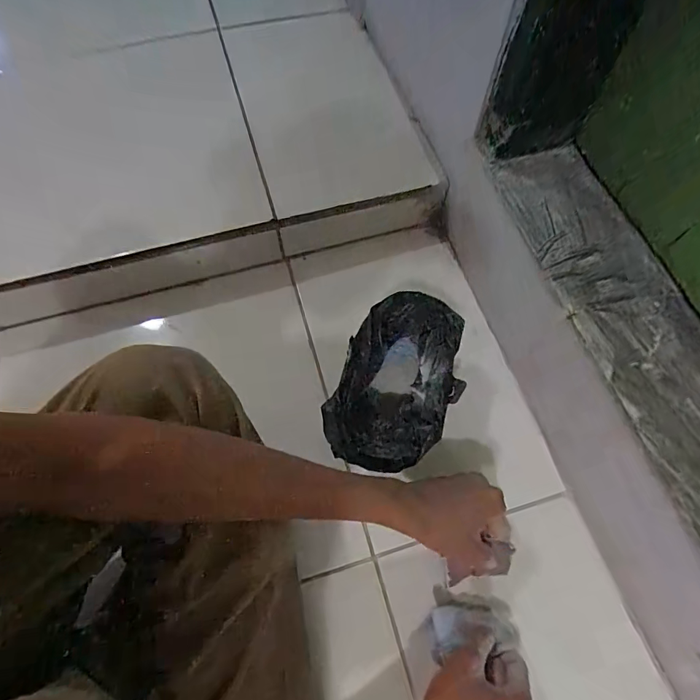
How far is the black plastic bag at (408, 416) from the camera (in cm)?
48.6
